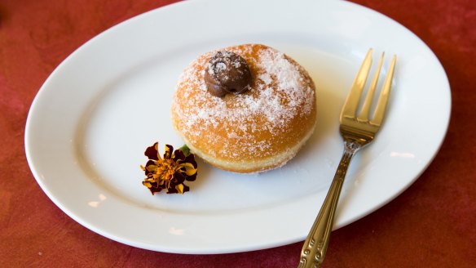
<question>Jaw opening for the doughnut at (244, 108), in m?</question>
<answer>0.080m</answer>
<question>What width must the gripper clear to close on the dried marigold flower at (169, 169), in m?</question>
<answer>0.031m</answer>
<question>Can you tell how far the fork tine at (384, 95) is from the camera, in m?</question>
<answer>0.376m</answer>
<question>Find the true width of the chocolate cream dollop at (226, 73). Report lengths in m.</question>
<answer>0.025m</answer>
